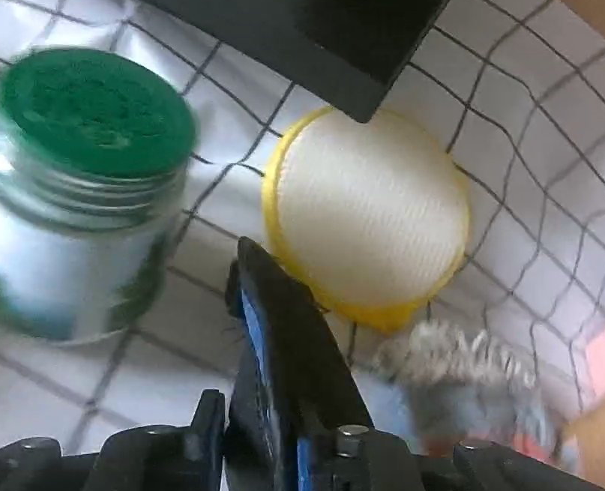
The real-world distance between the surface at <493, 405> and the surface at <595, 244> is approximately 20.8cm.
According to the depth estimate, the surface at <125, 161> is 14.8cm from the camera.
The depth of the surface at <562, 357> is 37.0cm.
